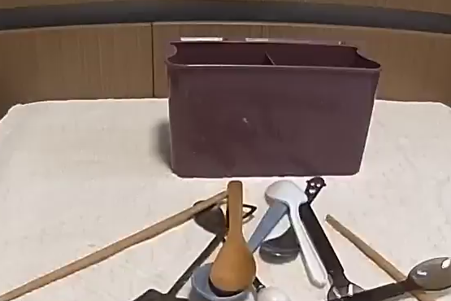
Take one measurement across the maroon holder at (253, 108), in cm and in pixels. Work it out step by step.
Physical size: about 17.9 cm
Opposite edges: (169, 109), (372, 106)
Apparent size = sqrt((372 - 169)^2 + (109 - 106)^2) = 203 px
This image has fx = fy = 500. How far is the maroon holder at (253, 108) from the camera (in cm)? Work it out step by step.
Depth = focal length * physical size / apparent size = 500 * 17.9 / 203 = 44.1 cm
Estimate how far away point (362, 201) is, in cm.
41.4
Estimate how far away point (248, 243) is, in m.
0.356
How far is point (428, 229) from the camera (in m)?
0.375
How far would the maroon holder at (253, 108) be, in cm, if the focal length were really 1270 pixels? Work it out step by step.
Depth = focal length * physical size / apparent size = 1270 * 17.9 / 203 = 112.0 cm
